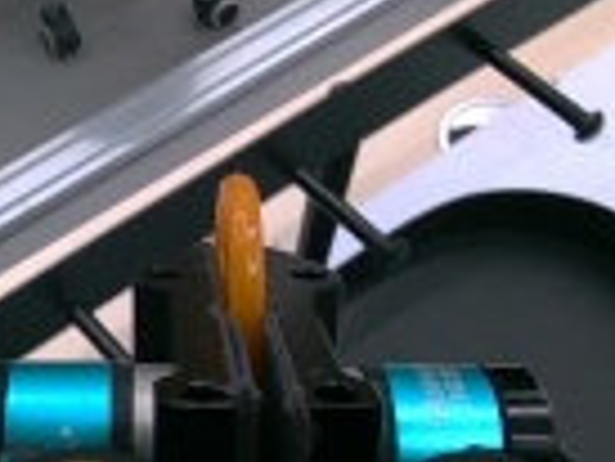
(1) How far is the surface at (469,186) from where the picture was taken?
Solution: Around 0.479 m.
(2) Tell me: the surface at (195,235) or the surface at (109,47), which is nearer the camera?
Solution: The surface at (195,235), by the look of it.
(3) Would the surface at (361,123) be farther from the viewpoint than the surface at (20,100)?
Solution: no
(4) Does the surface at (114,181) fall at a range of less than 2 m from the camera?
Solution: yes
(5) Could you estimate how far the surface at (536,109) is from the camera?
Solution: Roughly 0.507 m.
